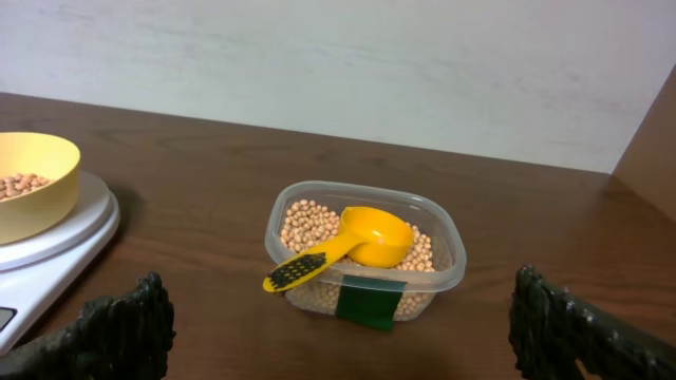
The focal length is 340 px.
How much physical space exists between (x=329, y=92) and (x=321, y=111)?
35 mm

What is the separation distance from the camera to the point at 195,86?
22.38 inches

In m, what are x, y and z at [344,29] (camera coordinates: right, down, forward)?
(0.015, -0.244, 0.524)

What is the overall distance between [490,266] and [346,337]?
0.18 metres

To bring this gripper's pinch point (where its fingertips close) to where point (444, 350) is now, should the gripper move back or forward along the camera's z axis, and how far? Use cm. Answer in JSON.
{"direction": "forward", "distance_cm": 17.8}

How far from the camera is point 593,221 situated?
472 mm

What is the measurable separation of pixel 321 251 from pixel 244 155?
31.6 cm

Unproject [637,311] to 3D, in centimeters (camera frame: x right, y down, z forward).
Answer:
(29.7, 12.1, 33.3)

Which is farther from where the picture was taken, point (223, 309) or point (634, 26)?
point (634, 26)

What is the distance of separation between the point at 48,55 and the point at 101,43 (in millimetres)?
94

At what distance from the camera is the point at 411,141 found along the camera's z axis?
2.029 feet

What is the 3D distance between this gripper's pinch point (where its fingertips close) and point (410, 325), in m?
0.22

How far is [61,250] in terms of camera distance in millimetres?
277

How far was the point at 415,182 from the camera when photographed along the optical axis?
0.51 m

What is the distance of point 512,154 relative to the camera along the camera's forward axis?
629 millimetres

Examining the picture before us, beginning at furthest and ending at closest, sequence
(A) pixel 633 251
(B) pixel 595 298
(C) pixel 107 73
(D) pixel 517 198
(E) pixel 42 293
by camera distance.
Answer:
(C) pixel 107 73 → (D) pixel 517 198 → (A) pixel 633 251 → (B) pixel 595 298 → (E) pixel 42 293

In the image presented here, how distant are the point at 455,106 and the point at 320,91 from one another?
0.759 feet

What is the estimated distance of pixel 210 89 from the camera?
0.57m

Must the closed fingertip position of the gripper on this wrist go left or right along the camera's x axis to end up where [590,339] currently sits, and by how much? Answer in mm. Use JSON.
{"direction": "right", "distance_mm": 49}

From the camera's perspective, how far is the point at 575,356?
0.216 feet

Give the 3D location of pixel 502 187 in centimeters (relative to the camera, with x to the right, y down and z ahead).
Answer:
(25.8, -0.1, 52.6)

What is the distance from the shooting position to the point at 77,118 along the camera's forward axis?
0.56 m

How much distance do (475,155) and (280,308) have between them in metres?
0.48

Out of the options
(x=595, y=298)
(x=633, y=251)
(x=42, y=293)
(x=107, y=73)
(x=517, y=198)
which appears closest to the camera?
(x=42, y=293)

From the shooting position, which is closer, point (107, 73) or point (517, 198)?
point (517, 198)

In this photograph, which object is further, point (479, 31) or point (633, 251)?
point (479, 31)

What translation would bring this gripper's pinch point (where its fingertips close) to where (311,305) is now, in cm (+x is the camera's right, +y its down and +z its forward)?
(-1.9, 6.1, 18.6)
